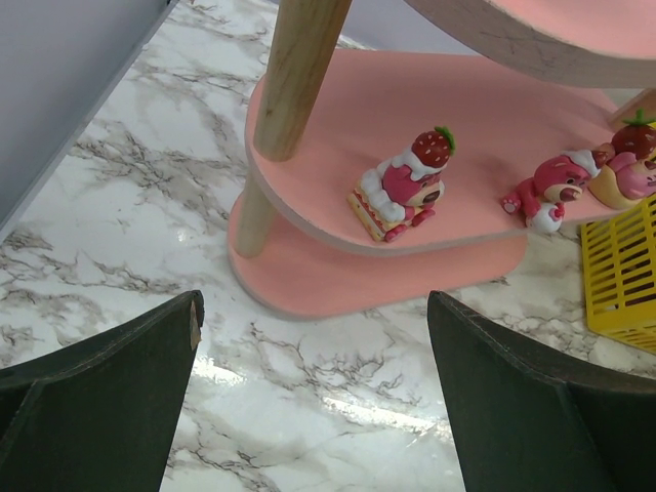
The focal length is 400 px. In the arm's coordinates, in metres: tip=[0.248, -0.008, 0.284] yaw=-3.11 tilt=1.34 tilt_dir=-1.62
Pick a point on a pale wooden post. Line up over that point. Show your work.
Pale wooden post: pixel (309, 25)
Where the gripper would land: (238, 388)
Gap right in the picture ~ -0.010 m (measured parallel to the ground, though from here the point appears right of the landing spot)
Gap up in the picture ~ 0.118 m
Picture right, in the arm's axes = (cos(yaw), sin(yaw)) = (cos(-3.11), sin(-3.11)) = (-1.000, -0.032)
Picture up, in the arm's axes = (-sin(yaw), cos(yaw)) = (0.032, -1.000)
Move = gap right * picture right + gap up * picture up = -0.010 * (-1.000, -0.032) + 0.118 * (0.032, -1.000) = (0.014, -0.118) m
Target = tip + move = (0.248, -0.008) + (0.014, -0.118) = (0.262, -0.126) m
Distance to move = sqrt(0.014**2 + (-0.118)**2) = 0.119 m
Lined up before moving (within 0.02 m)? 0.119 >= 0.02, so no
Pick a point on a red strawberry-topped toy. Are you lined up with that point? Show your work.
Red strawberry-topped toy: pixel (395, 195)
Where the gripper would land: (238, 388)
Gap right in the picture ~ 0.060 m
Gap up in the picture ~ 0.083 m
Picture right, in the arm's axes = (cos(yaw), sin(yaw)) = (cos(-3.11), sin(-3.11)) = (-1.000, -0.032)
Picture up, in the arm's axes = (-sin(yaw), cos(yaw)) = (0.032, -1.000)
Move = gap right * picture right + gap up * picture up = 0.060 * (-1.000, -0.032) + 0.083 * (0.032, -1.000) = (-0.057, -0.085) m
Target = tip + move = (0.248, -0.008) + (-0.057, -0.085) = (0.191, -0.093) m
Distance to move = sqrt((-0.057)**2 + (-0.085)**2) = 0.102 m
Lined up (within 0.02 m)? 0.102 >= 0.02, so no
